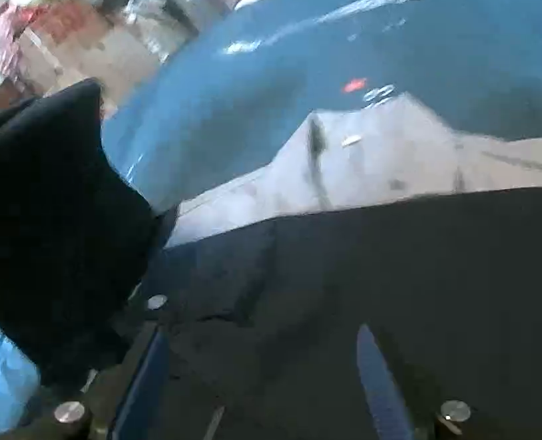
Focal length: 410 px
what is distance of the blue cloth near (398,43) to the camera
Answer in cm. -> Around 49.9 cm
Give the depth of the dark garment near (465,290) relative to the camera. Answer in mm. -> Around 205 mm
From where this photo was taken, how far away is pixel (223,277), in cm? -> Around 34.8 cm
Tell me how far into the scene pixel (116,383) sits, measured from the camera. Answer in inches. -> Around 3.3 in
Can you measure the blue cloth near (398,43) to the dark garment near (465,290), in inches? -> Around 16.1 in
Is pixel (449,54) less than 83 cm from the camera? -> Yes
